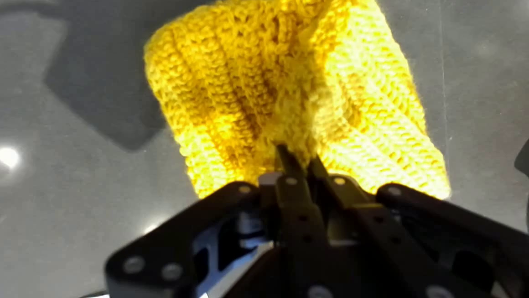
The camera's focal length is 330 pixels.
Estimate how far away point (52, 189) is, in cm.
26.3
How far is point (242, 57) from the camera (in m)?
0.177
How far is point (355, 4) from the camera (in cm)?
16.0
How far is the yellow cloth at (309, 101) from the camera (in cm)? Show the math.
Real size ≈ 13.3 cm
Opposite edges: (180, 150), (407, 64)
Size in the image = sqrt((407 - 180)^2 + (150 - 64)^2) = 243 px
Depth = focal length * real size / size in the image = 330 * 13.3 / 243 = 18.1 cm
